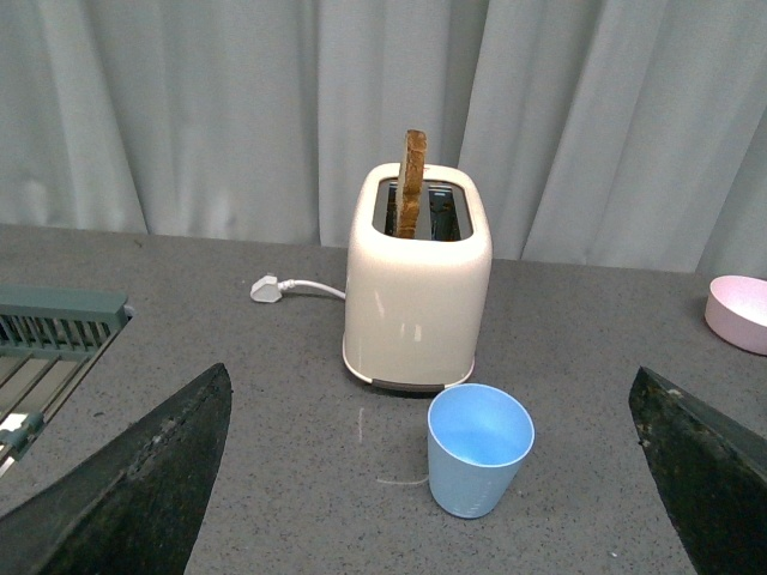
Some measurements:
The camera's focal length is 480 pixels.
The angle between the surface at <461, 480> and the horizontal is 83°.
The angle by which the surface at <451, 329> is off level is 88°.
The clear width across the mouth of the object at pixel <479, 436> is 0.074m.
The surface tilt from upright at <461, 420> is 22°.
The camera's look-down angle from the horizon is 33°.
